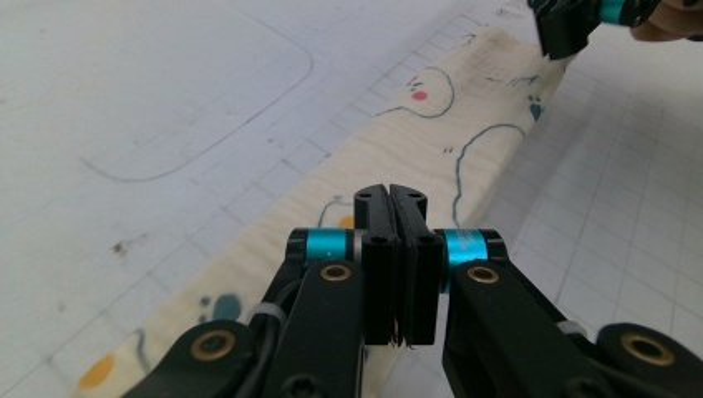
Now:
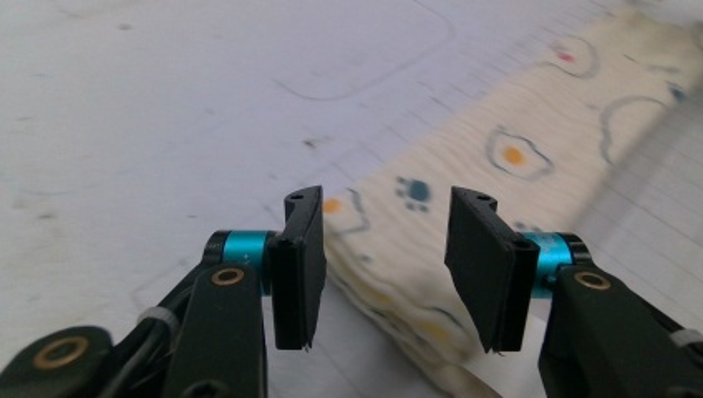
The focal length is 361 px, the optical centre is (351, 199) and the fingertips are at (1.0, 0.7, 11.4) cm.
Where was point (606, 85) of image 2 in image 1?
[463, 120]
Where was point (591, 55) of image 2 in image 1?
[447, 87]
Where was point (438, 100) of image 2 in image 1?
[288, 161]
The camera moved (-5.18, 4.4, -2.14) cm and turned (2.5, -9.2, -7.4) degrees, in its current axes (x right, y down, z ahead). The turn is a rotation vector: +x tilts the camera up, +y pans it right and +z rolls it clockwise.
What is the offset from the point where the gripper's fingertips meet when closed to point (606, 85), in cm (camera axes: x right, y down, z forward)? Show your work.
Same point in image 1: (463, 120)
Lens distortion: small
Without the rotation = (463, 120) rotated by (-2.5, 9.2, 7.4) degrees = (538, 151)
Parallax in x = 538 - 606 = -68 px
Pixels from centre = 538 - 351 = 187 px
Depth = (focal length × move right - pixels from centre × move ahead) / parallax = (361 × (-5.18) - 187 × (-2.14)) / (-68) = (-1869.98 - (-400.18)) / (-68) = -1469.8 / (-68) = 21.6 cm
Right of the camera ≈ 15.4 cm
Down from the camera ≈ -6.9 cm
From the fingertips = (right, down, depth) - fingertips = (15.4, -6.9, 21.6) - (1.0, 0.7, 11.4) = (14.4, -7.6, 10.2) cm
Between the fingers? no
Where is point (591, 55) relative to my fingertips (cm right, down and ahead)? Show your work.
Same point in image 1: (447, 87)
Lens distortion: small
Without the rotation = (447, 87) rotated by (-2.5, 9.2, 7.4) degrees = (524, 115)
Parallax in x = 524 - 591 = -67 px
Pixels from centre = 524 - 351 = 173 px
Depth = (focal length × move right - pixels from centre × move ahead) / parallax = (361 × (-5.18) - 173 × (-2.14)) / (-67) = (-1869.98 - (-370.22)) / (-67) = -1499.76 / (-67) = 22.4 cm
Right of the camera = (x - centre x) × depth / focal length = (591 - 351) × 22.4 / 361 = 14.9 cm
Down from the camera = (y - centre y) × depth / focal length = (55 - 199) × 22.4 / 361 = -8.9 cm
From the fingertips = (right, down, depth) - fingertips = (14.9, -8.9, 22.4) - (1.0, 0.7, 11.4) = (13.9, -9.6, 11.0) cm
Between the fingers? no
